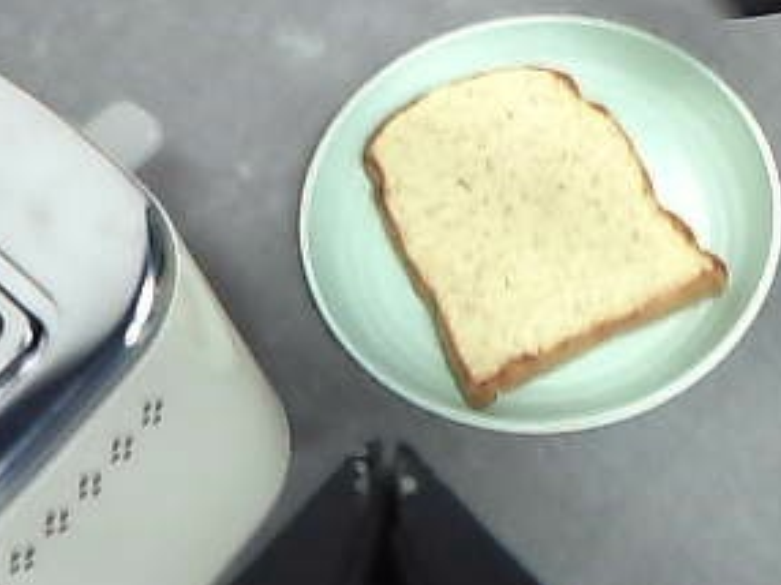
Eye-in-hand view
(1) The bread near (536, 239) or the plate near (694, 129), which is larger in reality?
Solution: the plate
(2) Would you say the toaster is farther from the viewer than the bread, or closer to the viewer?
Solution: closer
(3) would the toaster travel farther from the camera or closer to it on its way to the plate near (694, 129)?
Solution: farther
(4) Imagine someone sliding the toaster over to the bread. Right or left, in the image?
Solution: right
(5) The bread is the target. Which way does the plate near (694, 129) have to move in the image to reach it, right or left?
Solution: left
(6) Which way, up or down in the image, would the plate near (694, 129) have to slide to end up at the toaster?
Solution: down
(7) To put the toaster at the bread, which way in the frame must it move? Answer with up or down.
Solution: up
